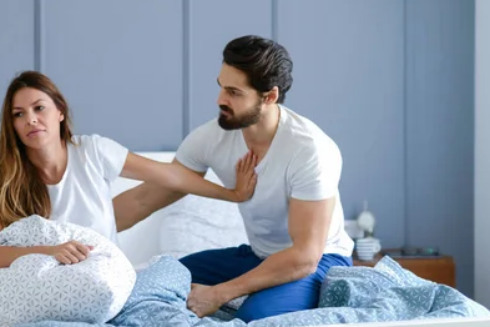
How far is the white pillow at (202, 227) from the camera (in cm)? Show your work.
Endpoints: (159, 227), (244, 227)
Physical size ~ 31.8 cm
Size in pixels = 244 - 159 = 85 px
Focal length ~ 950 px
Depth = focal length * physical size / size in pixels = 950 * 31.8 / 85 = 355.4 cm
